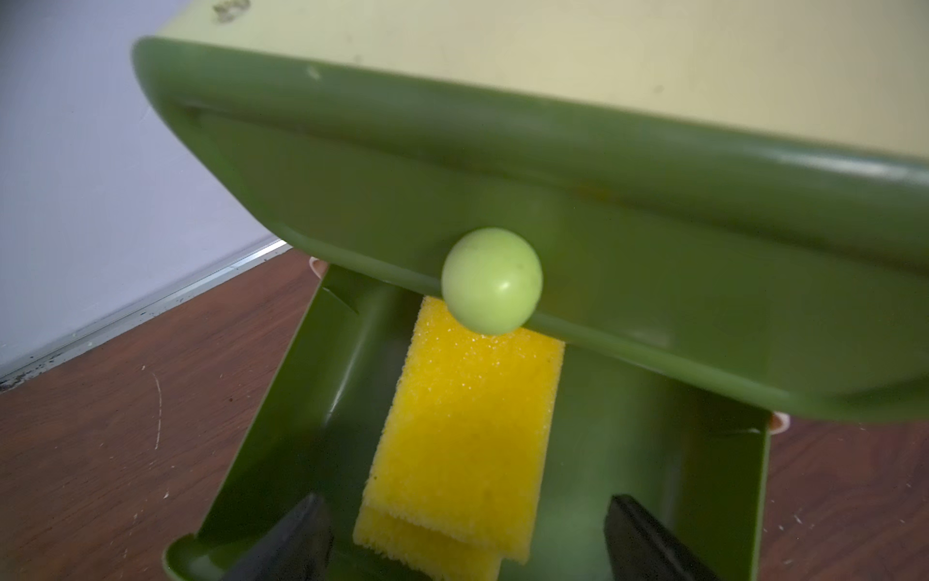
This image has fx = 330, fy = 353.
Query: Need depth of the yellow sponge at <459, 458> from the camera.
Result: roughly 12.9 cm
Query: Sideways distance, fingertips to the yellow sponge at <459, 458>?
Result: 0.2 cm to the left
